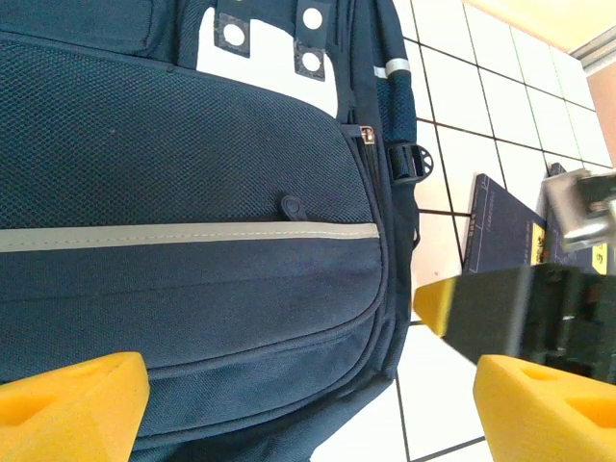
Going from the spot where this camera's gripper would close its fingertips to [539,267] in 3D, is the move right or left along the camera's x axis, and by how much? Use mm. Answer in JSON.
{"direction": "right", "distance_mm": 112}

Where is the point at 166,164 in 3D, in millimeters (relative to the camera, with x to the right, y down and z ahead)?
(-68, -34, 187)

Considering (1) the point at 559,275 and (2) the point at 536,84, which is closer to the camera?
(1) the point at 559,275

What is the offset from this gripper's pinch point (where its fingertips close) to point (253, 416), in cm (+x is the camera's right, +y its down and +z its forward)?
(-2.6, 5.2, 8.5)

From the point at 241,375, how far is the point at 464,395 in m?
0.23

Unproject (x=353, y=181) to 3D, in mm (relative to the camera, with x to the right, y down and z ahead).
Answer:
(30, -33, 243)

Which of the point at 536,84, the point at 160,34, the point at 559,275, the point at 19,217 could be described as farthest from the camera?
the point at 536,84

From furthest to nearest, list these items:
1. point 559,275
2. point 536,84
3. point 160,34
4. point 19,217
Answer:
point 536,84 > point 160,34 > point 559,275 > point 19,217

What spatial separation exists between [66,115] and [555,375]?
202mm

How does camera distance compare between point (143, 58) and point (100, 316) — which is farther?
point (143, 58)

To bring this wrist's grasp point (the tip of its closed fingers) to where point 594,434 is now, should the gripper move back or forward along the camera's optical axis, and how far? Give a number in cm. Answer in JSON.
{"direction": "back", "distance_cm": 3.5}

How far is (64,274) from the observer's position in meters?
0.15

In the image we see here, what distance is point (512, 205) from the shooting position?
1.377 ft

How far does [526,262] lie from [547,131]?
0.744ft

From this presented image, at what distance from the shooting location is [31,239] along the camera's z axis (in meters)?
0.15

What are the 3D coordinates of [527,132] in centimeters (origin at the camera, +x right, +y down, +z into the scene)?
(28.8, -13.1, 49.0)

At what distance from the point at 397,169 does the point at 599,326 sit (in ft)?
0.52

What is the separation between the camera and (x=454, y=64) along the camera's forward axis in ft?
1.47

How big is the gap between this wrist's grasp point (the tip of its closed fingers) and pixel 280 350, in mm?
92

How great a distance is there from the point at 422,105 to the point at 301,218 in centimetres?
25.5

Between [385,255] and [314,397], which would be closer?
[314,397]

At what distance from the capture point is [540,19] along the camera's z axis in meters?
0.58

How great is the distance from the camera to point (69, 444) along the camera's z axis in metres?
0.07

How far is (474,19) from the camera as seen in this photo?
49.9 centimetres

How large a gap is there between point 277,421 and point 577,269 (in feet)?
0.53

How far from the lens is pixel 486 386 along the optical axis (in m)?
0.09

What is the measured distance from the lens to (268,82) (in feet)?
0.81
